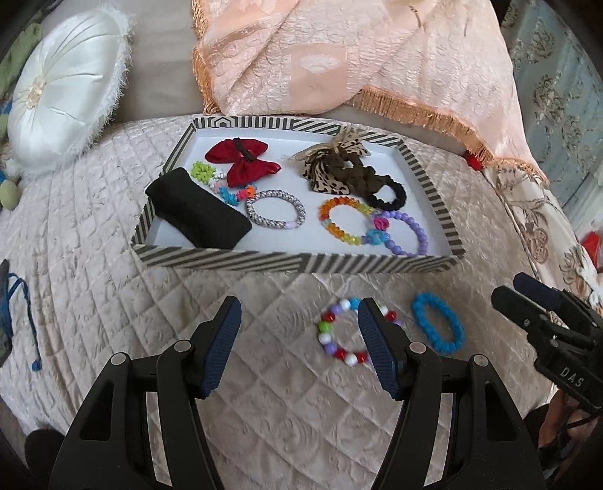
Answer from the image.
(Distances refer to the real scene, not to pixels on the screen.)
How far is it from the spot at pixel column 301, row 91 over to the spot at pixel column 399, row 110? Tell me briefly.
Straight line: 0.195 meters.

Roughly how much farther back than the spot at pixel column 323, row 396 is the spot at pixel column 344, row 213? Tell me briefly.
It's 0.107 meters farther away.

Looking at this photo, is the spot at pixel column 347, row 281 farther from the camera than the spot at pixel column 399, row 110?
No.

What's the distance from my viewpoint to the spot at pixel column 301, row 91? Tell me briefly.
Close to 0.344 meters.

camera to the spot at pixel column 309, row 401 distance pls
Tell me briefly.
0.146 meters or so.

